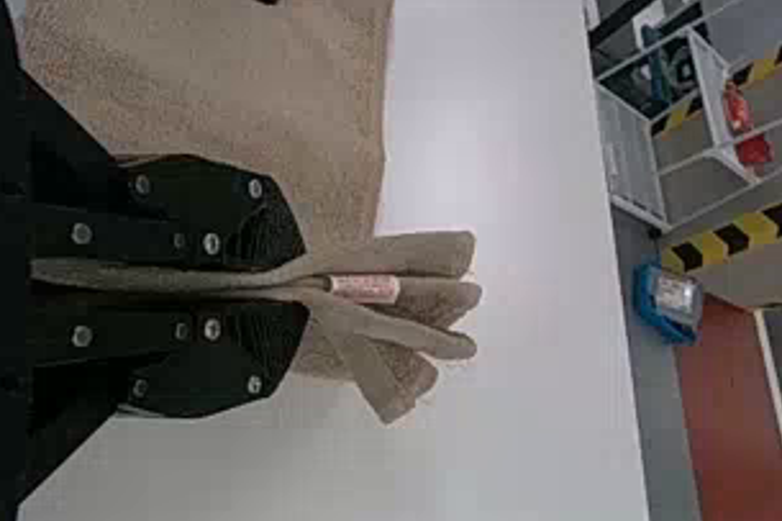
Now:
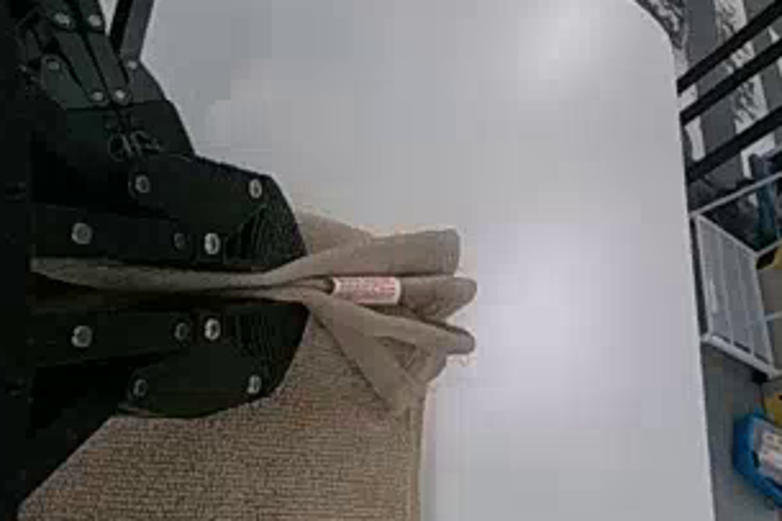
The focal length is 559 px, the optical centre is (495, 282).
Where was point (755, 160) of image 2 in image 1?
[647, 31]
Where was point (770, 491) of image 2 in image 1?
[664, 328]
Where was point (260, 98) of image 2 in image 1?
out of view
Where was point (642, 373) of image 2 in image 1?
[551, 127]
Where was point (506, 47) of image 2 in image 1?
out of view
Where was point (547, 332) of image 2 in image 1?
[471, 82]
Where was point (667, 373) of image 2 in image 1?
[572, 131]
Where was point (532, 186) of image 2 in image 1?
out of view
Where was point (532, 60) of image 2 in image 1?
out of view
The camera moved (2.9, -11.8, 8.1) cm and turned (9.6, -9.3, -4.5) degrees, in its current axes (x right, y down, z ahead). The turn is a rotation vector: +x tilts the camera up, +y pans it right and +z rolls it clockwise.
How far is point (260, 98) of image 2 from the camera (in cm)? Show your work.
Same point in image 1: out of view, so can't triangulate
Depth by eye ≈ 32.8 cm
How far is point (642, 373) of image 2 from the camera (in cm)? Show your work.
Same point in image 1: (551, 127)
Lens distortion: small
Corrected for the turn = (551, 127) rotated by (-9.6, 9.3, 4.5) degrees = (650, 230)
Parallax in y = 230 - 373 = -143 px
Pixels from centre = 230 - 282 = -52 px
Depth = (focal length * move down - pixels from centre * move ahead) / parallax = (559 * (-11.8) - (-52) * 8.1) / (-143) = (-6596.2 - (-421.2)) / (-143) = -6175 / (-143) = 43.2 cm
